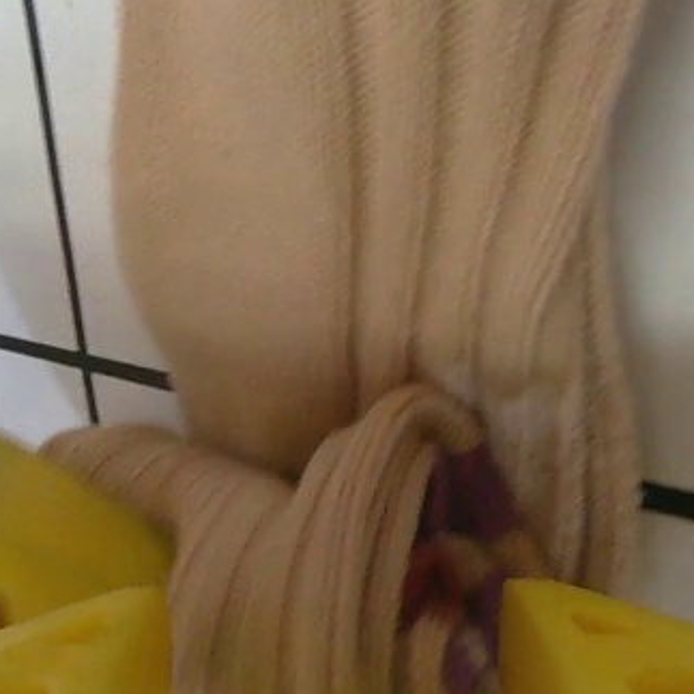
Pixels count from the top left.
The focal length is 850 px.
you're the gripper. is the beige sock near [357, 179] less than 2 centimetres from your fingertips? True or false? False
